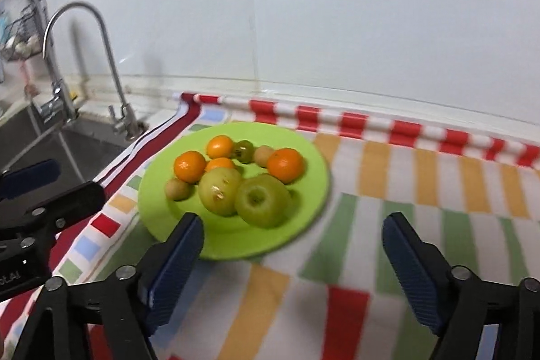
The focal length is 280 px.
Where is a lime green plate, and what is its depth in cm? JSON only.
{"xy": [230, 238], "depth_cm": 24.8}
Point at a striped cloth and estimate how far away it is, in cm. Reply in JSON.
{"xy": [310, 326], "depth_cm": 18.4}
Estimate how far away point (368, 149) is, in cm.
37.2
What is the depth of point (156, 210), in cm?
26.8
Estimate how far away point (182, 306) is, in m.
0.194
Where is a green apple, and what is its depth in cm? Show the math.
Position in the image: (262, 198)
Edges: (254, 226), (270, 175)
Span in the image = √((270 - 254)² + (226 - 175)²) = 53 px
True span ≈ 4.9 cm
Distance from the camera = focal length · true span / span in the image = 280 · 4.9 / 53 = 25.9 cm
